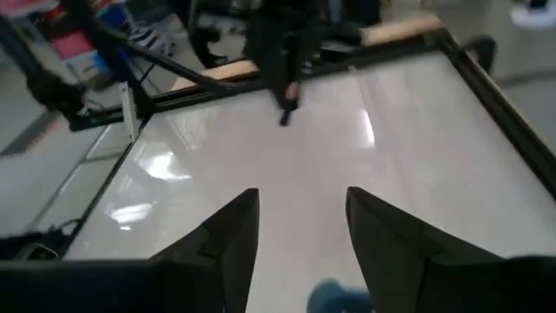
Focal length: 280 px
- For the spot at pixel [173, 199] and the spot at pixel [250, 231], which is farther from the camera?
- the spot at pixel [173, 199]
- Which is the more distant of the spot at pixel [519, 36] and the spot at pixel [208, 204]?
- the spot at pixel [519, 36]
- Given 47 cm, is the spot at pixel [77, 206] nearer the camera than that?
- no
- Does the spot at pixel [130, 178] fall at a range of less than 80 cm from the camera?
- yes
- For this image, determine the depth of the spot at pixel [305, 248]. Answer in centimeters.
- about 37.3 cm
